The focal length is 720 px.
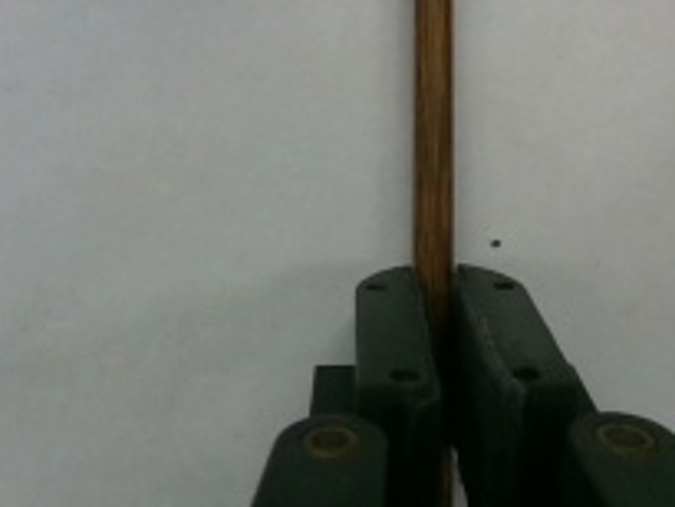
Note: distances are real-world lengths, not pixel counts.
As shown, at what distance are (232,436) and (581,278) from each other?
6.0 centimetres

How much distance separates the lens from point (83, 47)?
0.110 metres

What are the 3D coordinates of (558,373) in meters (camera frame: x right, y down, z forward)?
(0.022, 0.012, 0.071)

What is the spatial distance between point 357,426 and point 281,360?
1.74 inches

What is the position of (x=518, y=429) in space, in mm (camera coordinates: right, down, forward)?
(18, 17, 69)

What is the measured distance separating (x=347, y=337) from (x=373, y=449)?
46 millimetres

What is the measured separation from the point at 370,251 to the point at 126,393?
4.3cm

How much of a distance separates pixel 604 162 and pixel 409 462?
0.212ft

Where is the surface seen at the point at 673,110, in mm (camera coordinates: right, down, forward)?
(54, -23, 111)

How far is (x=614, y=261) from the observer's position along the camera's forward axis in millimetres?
111

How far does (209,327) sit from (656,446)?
0.222ft

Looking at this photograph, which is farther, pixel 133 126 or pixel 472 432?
pixel 133 126

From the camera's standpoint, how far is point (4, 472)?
109mm

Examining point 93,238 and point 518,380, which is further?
point 93,238

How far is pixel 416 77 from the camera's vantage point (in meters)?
0.111

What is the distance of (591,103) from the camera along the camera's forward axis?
0.365 feet

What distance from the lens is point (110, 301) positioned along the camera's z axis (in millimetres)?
110

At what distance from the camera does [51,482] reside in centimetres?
10.9

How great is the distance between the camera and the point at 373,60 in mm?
111

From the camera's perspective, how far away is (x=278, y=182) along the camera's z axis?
110 mm
